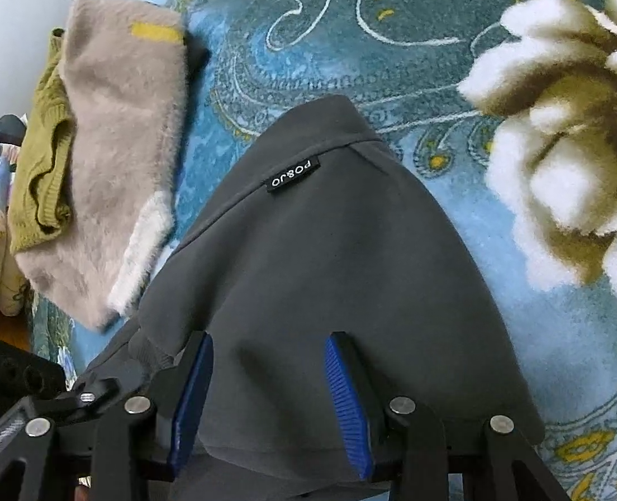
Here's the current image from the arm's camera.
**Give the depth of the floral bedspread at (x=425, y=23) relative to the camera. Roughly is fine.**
Roughly 15 cm.

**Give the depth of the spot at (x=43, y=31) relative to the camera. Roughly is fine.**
Roughly 93 cm.

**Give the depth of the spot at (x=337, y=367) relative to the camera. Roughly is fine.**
Roughly 10 cm.

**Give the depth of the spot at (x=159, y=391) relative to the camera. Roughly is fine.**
Roughly 8 cm.

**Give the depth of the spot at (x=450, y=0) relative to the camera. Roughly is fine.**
Roughly 14 cm.

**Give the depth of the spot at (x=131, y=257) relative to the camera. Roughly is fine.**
Roughly 31 cm.

